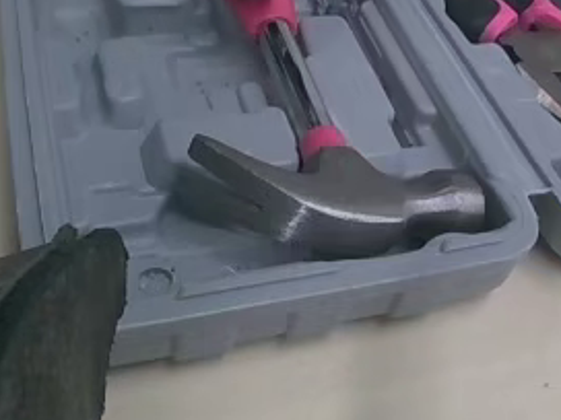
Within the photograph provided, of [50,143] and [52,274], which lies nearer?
[52,274]

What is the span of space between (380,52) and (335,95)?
0.028 m

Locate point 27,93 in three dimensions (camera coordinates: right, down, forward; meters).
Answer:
(-0.064, -0.030, 0.211)

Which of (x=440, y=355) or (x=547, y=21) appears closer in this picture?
(x=440, y=355)

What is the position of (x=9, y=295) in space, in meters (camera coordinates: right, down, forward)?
(-0.024, 0.008, 0.075)

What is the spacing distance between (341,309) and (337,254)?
1.5 centimetres

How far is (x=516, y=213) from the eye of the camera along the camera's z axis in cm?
19.9

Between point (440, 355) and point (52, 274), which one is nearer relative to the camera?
point (52, 274)

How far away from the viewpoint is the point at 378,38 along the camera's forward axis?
247 millimetres

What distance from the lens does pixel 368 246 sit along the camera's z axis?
19.4cm

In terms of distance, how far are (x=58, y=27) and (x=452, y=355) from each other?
143 millimetres

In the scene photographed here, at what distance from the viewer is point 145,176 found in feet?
0.674

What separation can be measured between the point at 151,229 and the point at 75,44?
69mm

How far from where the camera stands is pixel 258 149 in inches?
8.23

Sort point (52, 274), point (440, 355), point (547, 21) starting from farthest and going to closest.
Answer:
point (547, 21) > point (440, 355) > point (52, 274)

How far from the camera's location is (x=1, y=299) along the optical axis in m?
0.074

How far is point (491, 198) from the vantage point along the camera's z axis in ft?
0.674

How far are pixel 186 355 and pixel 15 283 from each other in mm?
104

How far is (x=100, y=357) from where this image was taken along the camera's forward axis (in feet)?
0.314

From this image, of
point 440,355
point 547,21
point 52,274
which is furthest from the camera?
point 547,21

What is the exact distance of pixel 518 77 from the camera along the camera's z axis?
0.795ft

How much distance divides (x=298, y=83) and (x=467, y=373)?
92 millimetres

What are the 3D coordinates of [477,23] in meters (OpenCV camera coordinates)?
(0.064, -0.061, 0.259)
